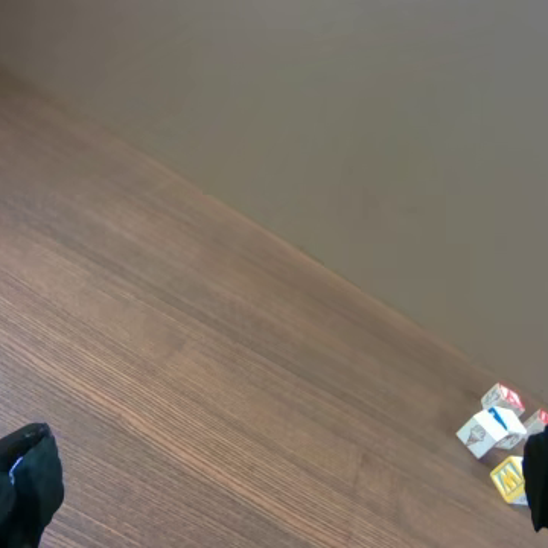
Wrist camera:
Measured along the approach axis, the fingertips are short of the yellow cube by 25.0 centimetres.
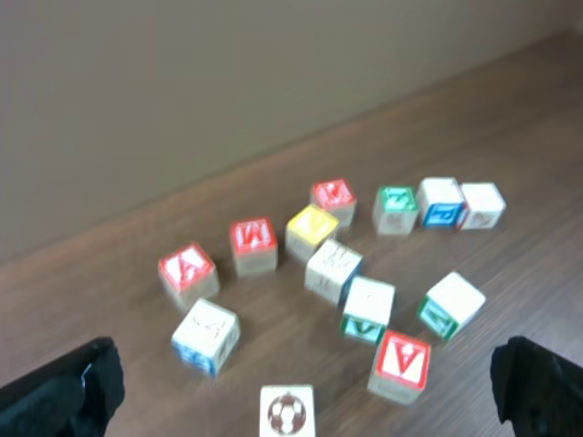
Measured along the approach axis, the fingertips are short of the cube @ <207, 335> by 11.6 centimetres.
